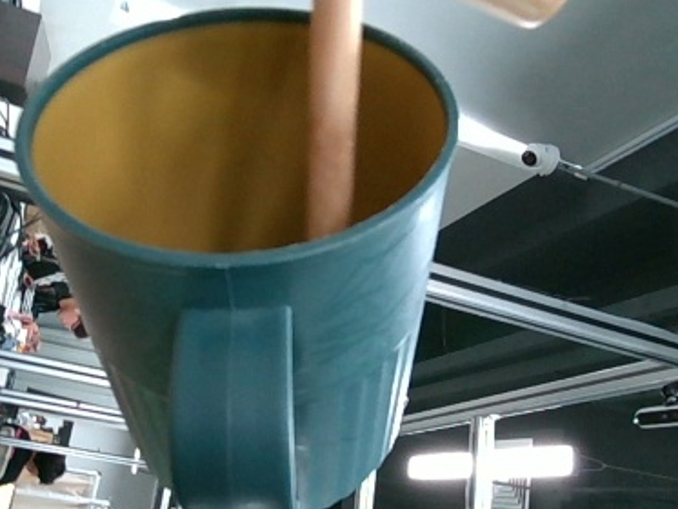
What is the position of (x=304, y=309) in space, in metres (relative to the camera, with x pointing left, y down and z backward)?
(0.005, 0.008, -0.095)

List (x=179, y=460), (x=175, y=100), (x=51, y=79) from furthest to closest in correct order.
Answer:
1. (x=175, y=100)
2. (x=51, y=79)
3. (x=179, y=460)

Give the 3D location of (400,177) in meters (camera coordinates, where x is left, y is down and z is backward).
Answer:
(-0.011, -0.014, -0.133)

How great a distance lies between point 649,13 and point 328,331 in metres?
3.077

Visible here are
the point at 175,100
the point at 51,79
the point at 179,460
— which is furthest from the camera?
the point at 175,100

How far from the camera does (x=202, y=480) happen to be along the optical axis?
8.7cm

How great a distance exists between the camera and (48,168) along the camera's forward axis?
0.111m

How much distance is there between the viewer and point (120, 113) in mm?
131

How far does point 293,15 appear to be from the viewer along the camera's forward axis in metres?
0.133

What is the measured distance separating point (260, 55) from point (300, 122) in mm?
15

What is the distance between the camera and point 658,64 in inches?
119.63

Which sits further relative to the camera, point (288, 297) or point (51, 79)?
point (51, 79)

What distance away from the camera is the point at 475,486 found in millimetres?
1566

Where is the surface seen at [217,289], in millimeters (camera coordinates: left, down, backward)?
(16, 5, -91)

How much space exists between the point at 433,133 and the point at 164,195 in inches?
2.28

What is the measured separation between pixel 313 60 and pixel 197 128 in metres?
0.031

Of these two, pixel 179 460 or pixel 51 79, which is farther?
pixel 51 79

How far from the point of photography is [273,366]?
8.9 centimetres

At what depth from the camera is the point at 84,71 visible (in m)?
0.122

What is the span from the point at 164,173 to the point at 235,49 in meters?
0.028

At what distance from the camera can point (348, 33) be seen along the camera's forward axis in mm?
123

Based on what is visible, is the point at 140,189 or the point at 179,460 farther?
the point at 140,189
